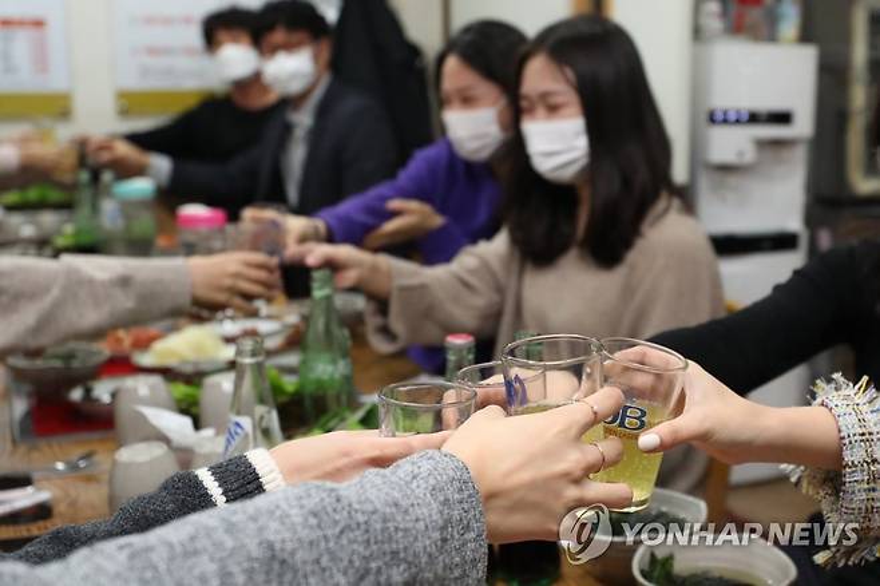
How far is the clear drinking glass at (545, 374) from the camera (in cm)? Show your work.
Endpoints: (503, 372), (601, 372)
Actual size ≈ 7.9 cm
Size in the image = 601 − 503 = 98 px
Focal length ≈ 900 px
Distance from the camera = focal length × actual size / size in the image = 900 × 7.9 / 98 = 72.6 cm
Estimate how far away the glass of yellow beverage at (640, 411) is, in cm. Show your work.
Endpoints: (642, 340), (634, 512)
Actual size ≈ 14.3 cm
Size in the image = √((642 − 634)² + (512 − 340)²) = 172 px
Distance from the camera = focal length × actual size / size in the image = 900 × 14.3 / 172 = 74.8 cm
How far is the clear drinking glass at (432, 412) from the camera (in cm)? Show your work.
Endpoints: (378, 411), (475, 403)
Actual size ≈ 8.0 cm
Size in the image = √((475 − 378)² + (411 − 403)²) = 97 px
Distance from the camera = focal length × actual size / size in the image = 900 × 8.0 / 97 = 74.2 cm
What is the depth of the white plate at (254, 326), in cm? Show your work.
Endpoints: (217, 330), (285, 325)
Actual size ≈ 15.4 cm
Size in the image = √((285 − 217)² + (330 − 325)²) = 68 px
Distance from the camera = focal length × actual size / size in the image = 900 × 15.4 / 68 = 203.8 cm
